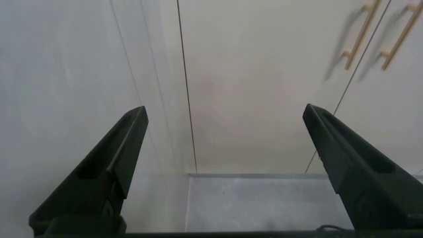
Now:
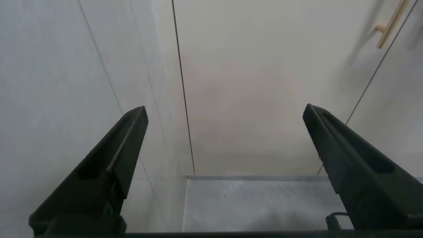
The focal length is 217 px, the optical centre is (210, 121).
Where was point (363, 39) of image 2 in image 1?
[333, 61]
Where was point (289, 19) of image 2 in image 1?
[273, 48]
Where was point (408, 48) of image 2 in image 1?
[371, 68]
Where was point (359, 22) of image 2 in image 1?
[329, 49]
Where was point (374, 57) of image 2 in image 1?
[344, 75]
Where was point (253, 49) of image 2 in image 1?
[245, 70]
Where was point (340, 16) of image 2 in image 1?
[314, 45]
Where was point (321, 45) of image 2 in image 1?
[300, 67]
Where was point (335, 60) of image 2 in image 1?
[313, 78]
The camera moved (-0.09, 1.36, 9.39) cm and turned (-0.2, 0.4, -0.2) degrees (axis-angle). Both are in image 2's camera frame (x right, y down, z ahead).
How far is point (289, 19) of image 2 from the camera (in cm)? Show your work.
In image 1: (273, 48)
Lens distortion: small
With the camera's turn undone = (273, 48) rotated by (0.2, -0.4, 0.2) degrees = (272, 48)
Disparity in y = 48 − 19 = 29 px
Pixels from centre = 48 − 121 = -73 px
Depth = (focal length × move down − pixels from centre × move ahead) ÷ disparity = (217 × 1.36 − (-73) × 9.39) ÷ 29 = (295.12 − (-685.47)) ÷ 29 = 980.59 ÷ 29 = 33.8 cm
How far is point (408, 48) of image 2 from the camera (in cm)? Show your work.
In image 1: (371, 68)
Lens distortion: small
With the camera's turn undone = (371, 68) rotated by (0.2, -0.4, 0.2) degrees = (369, 68)
Disparity in x = 369 − 408 = -39 px
Pixels from centre = 369 − 210 = 159 px
Depth = (focal length × move right − pixels from centre × move ahead) ÷ disparity = (217 × (-0.09) − 159 × 9.39) ÷ (-39) = (-19.53 − 1493.01) ÷ (-39) = -1512.54 ÷ (-39) = 38.8 cm
